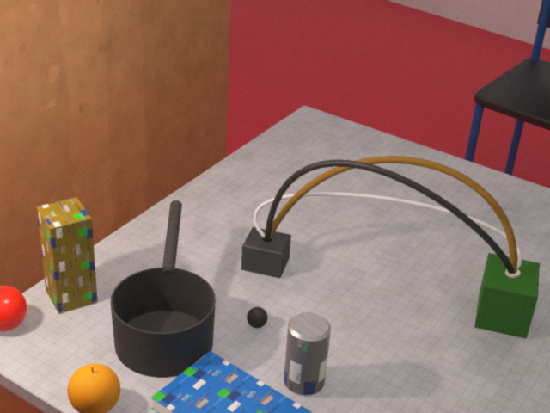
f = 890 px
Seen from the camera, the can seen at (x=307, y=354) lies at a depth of one hundred thirty-five centimetres.
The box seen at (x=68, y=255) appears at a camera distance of one hundred forty-eight centimetres.
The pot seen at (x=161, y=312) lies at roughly one hundred fifty-five centimetres from the camera.
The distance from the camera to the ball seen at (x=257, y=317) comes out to one hundred fifty-one centimetres.
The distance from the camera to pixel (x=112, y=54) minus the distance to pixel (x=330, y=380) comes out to fifty centimetres.
